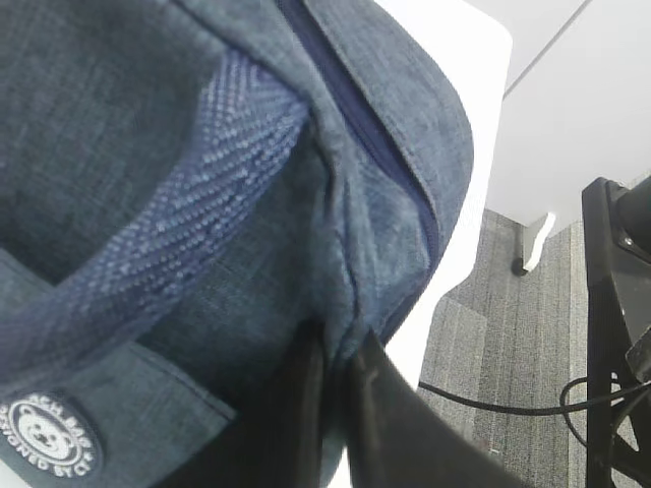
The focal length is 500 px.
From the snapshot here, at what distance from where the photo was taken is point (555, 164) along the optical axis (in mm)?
1207

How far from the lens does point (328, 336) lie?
0.325ft

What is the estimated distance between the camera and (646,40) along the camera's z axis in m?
0.906

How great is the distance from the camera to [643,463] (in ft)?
1.265

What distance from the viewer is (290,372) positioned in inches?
3.42

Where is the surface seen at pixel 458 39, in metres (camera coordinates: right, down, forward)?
(0.139, -0.197, 0.527)

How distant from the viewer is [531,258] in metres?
1.350

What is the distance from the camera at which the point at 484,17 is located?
57.6 cm

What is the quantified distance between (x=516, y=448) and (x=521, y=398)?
0.118 metres

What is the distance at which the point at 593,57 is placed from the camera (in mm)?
964

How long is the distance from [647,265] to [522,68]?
72.9 centimetres

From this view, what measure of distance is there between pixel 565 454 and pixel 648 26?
913 mm

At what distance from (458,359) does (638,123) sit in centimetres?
63.7

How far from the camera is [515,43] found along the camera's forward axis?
996 mm

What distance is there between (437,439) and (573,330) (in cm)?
145.5

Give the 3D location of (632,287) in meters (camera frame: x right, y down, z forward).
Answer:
(0.244, 0.048, 0.402)

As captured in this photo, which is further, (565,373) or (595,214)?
(565,373)

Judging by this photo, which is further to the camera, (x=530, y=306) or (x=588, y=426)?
(x=530, y=306)

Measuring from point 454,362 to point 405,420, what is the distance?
1.168m

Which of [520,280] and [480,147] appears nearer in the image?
[480,147]

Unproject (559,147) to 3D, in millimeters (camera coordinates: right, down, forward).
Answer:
(540, -183, 1163)
